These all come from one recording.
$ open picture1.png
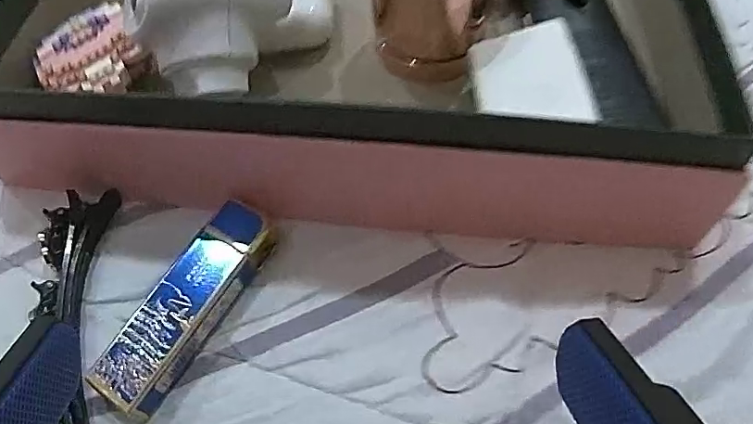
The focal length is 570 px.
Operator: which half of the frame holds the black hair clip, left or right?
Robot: left
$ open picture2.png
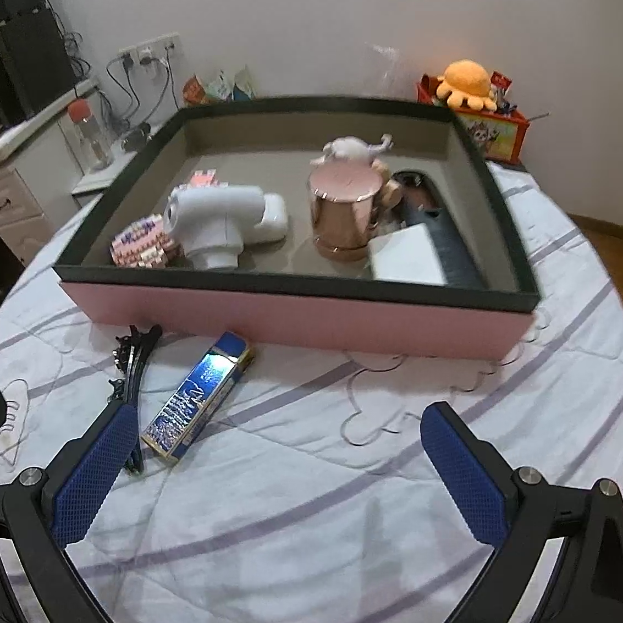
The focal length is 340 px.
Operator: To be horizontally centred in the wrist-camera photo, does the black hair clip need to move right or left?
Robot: right
